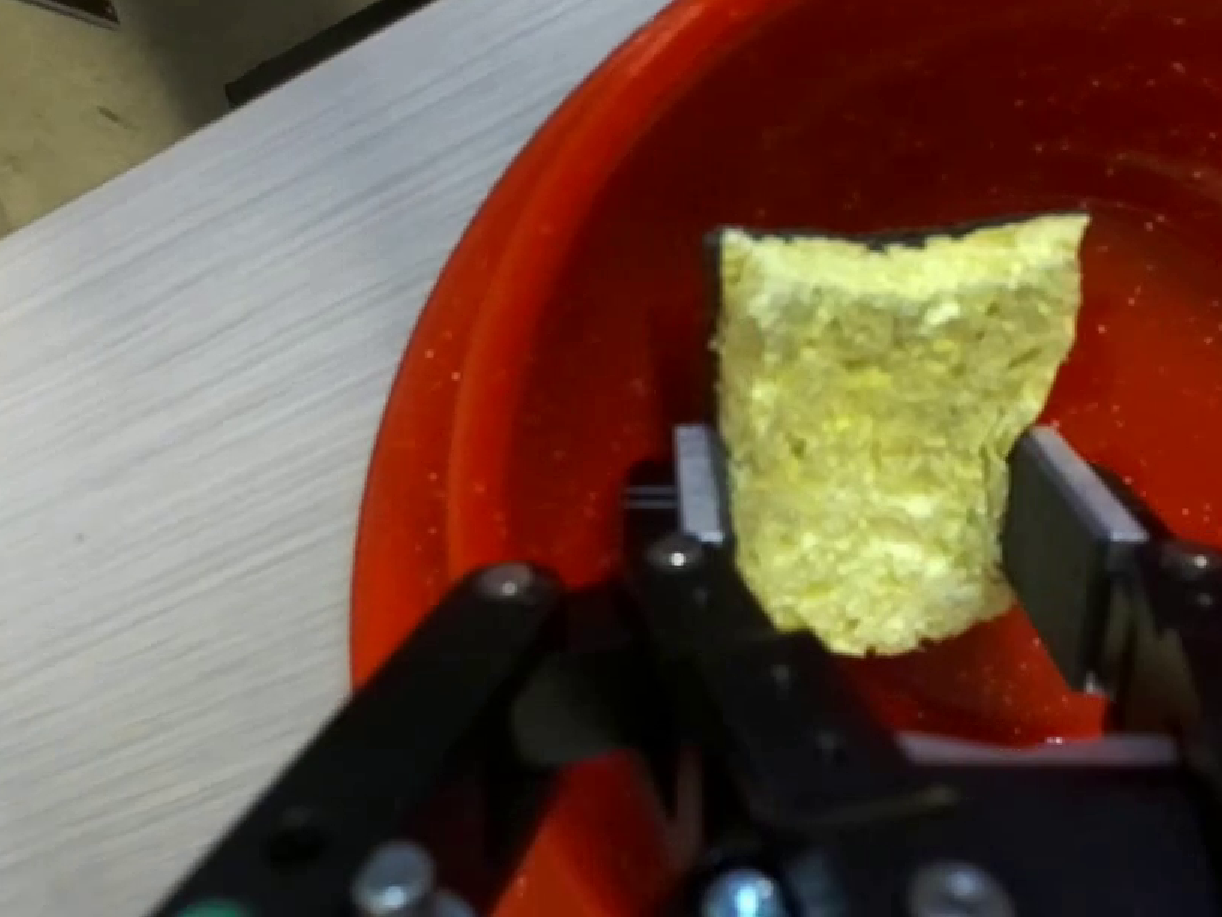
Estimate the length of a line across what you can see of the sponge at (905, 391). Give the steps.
True size: about 6.0 cm
Edge pixels: (898, 243), (917, 645)
Size in pixels = sqrt((917 - 898)^2 + (645 - 243)^2) = 402 px
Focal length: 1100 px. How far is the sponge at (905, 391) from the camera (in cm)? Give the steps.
Depth = focal length * true size / size in pixels = 1100 * 6.0 / 402 = 16.4 cm
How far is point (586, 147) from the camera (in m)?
0.154
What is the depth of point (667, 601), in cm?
11.9
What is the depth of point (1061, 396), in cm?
18.0
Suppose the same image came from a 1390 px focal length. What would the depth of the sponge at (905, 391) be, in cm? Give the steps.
Depth = focal length * true size / size in pixels = 1390 * 6.0 / 402 = 20.7 cm
